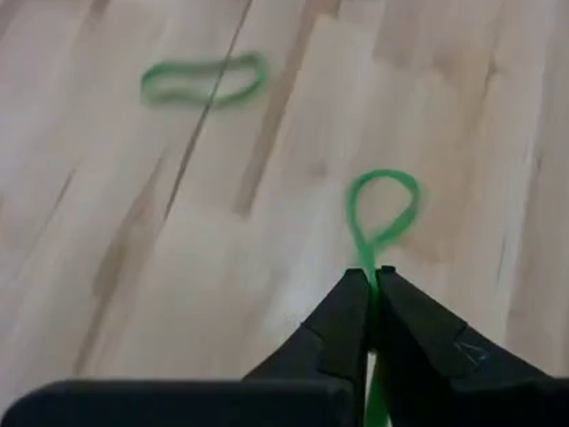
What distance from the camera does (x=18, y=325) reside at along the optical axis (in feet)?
0.77

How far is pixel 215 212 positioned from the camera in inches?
10.29

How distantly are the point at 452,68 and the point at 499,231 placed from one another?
0.400 feet

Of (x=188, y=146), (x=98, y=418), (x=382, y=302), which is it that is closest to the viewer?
(x=98, y=418)

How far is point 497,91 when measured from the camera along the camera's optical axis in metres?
0.31

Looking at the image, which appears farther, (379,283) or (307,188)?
(307,188)

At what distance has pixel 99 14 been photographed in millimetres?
278

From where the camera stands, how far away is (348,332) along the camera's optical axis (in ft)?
0.23

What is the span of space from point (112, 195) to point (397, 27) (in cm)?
22.1

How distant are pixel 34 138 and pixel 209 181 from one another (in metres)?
0.10

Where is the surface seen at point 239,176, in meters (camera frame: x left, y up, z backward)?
(0.026, 0.022, -0.268)

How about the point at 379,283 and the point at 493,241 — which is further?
the point at 493,241

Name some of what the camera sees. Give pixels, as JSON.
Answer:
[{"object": "green rubber band", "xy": [382, 207]}]

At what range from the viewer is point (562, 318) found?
0.28m

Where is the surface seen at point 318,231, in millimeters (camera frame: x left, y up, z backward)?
(-21, -11, -267)

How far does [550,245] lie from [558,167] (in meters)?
0.06

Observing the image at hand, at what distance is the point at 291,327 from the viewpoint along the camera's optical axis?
0.25m

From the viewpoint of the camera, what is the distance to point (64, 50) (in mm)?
270
